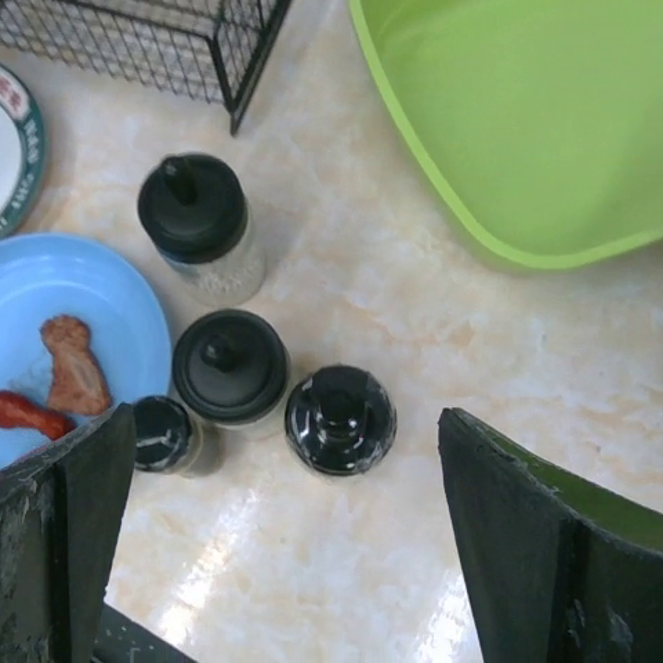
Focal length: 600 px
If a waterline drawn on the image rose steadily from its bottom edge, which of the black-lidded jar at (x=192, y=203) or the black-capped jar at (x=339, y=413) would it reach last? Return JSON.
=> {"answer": "the black-lidded jar"}
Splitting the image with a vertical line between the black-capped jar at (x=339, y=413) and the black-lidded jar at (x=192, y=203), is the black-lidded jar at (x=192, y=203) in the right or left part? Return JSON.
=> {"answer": "left"}
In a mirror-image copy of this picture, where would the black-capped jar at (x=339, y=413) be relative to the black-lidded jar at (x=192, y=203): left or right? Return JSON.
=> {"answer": "left"}
